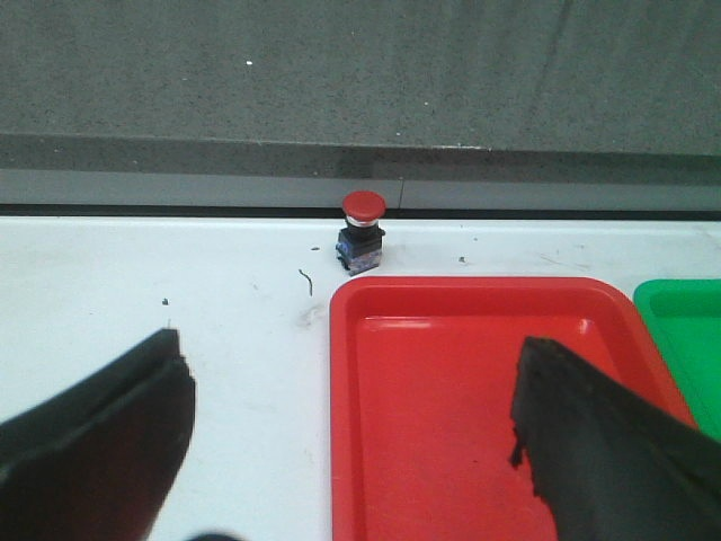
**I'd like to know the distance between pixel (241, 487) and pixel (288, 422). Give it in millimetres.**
Looks like 56 millimetres.

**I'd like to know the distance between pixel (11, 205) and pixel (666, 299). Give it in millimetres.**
Looks like 639 millimetres.

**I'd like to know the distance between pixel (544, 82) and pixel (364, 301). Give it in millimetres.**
Looks like 344 millimetres.

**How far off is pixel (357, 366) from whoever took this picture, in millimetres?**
About 452 millimetres.

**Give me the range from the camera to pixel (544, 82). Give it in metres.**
0.63 metres or so.

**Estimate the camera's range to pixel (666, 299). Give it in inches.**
Roughly 20 inches.

